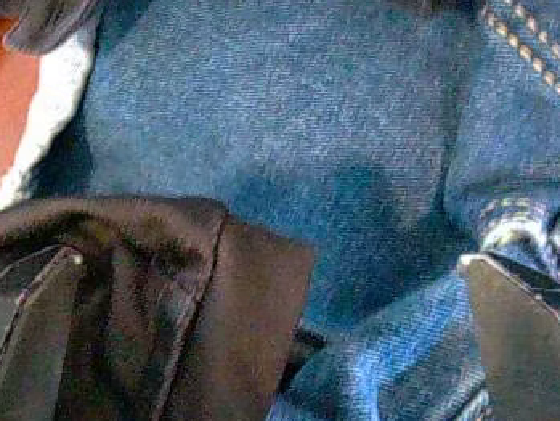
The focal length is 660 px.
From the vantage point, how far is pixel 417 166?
161 mm

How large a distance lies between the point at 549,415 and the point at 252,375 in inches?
2.06

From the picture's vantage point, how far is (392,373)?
0.441 ft

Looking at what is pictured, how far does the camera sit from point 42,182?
0.827ft

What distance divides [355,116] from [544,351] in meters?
0.092

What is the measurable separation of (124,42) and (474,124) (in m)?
0.122

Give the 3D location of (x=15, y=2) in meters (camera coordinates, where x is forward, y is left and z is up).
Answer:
(0.222, 0.094, 0.074)

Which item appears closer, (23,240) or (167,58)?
(23,240)

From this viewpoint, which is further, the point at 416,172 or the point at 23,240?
the point at 416,172

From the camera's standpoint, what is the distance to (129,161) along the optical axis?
0.718ft

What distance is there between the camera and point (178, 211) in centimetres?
12.0

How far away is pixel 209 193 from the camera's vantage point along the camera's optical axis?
7.77 inches

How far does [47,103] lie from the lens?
0.773 ft

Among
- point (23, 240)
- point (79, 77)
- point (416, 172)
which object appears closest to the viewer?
point (23, 240)

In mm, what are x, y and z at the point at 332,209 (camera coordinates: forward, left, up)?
(171, -13, 0)

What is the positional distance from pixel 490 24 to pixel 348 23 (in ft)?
0.131

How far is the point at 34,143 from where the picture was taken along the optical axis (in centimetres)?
23.9

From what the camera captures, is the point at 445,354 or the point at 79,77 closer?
the point at 445,354

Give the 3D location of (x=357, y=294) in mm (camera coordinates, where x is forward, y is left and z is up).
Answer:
(169, -19, -21)

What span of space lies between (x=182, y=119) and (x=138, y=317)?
91 millimetres

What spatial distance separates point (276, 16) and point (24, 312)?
12.2cm

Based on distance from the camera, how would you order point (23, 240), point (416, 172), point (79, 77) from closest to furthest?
point (23, 240) → point (416, 172) → point (79, 77)

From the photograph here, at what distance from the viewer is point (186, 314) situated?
12.0 cm
